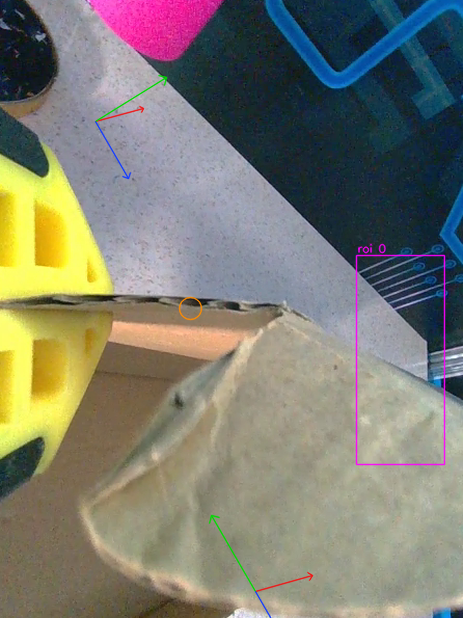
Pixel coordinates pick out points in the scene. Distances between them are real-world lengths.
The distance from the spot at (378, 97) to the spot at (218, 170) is 20.2 cm.
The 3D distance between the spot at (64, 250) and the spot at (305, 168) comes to 51.8 cm.
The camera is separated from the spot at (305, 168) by 53.9 cm.
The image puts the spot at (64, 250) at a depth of 7.0 cm.
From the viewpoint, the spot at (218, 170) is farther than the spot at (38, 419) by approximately 44.2 cm.
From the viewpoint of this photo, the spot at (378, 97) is 44.5 cm away.
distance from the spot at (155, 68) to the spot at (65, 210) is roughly 49.6 cm
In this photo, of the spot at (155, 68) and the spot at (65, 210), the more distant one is the spot at (155, 68).
